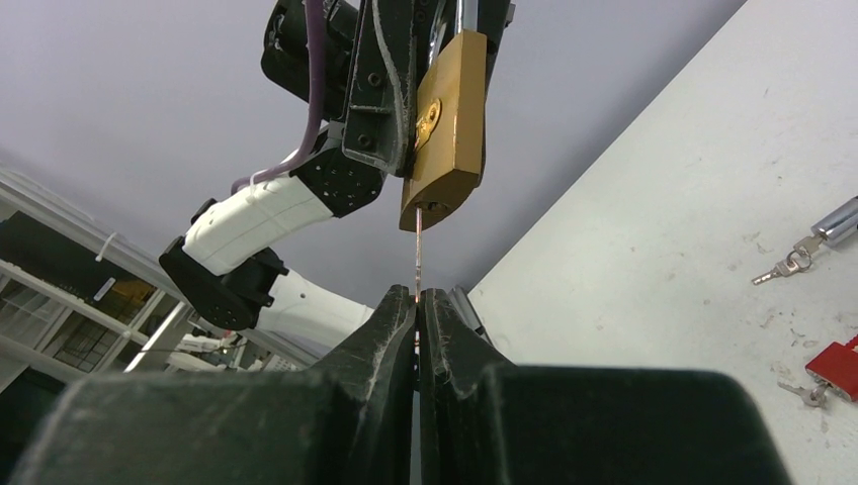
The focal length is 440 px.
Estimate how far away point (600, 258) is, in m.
0.626
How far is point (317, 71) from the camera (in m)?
0.280
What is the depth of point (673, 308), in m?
0.491
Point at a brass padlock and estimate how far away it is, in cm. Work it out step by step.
Position in the image: (442, 182)
Opposite edges: (435, 223), (464, 30)
Size in the image = sqrt((464 - 435)**2 + (223 - 30)**2) = 195 px
True size ~ 6.8 cm
Depth = focal length * true size / size in the image = 440 * 6.8 / 195 = 15.3 cm
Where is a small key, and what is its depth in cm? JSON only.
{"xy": [811, 396], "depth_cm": 34.2}
